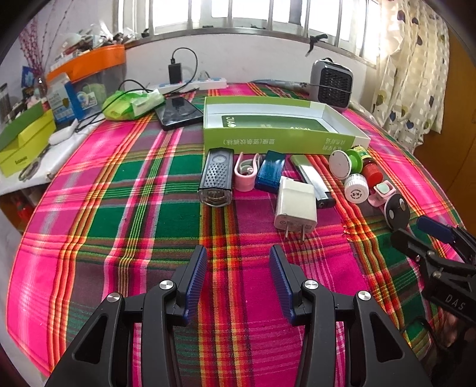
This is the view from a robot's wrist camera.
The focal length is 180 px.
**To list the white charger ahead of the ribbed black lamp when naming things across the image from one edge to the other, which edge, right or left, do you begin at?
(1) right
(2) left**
(1) right

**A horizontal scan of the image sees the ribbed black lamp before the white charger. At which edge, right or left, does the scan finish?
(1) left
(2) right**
(2) right

